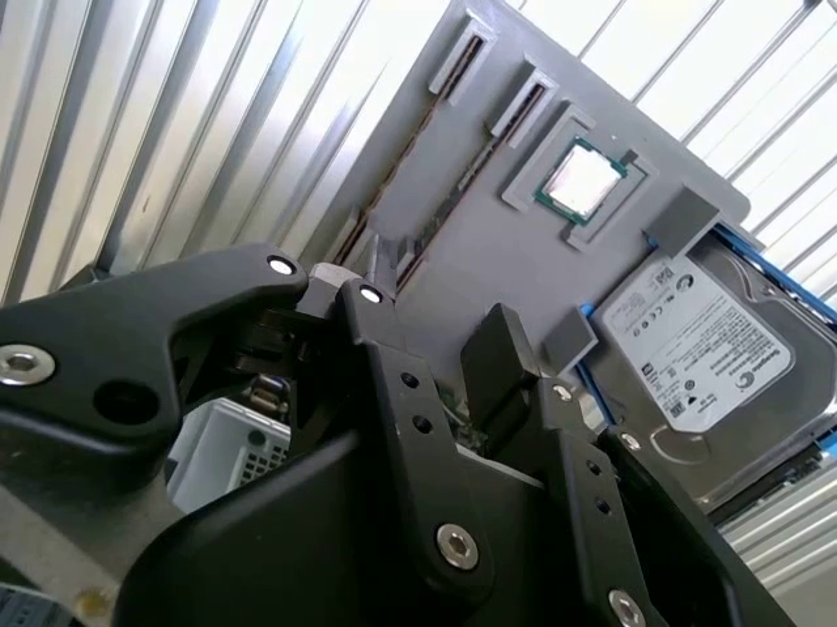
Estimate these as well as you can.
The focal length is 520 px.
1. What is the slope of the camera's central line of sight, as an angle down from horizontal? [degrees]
59
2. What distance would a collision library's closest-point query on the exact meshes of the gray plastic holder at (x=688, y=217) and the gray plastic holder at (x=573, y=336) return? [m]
0.057
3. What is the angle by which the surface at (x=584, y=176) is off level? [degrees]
3
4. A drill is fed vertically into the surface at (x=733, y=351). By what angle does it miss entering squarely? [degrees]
83
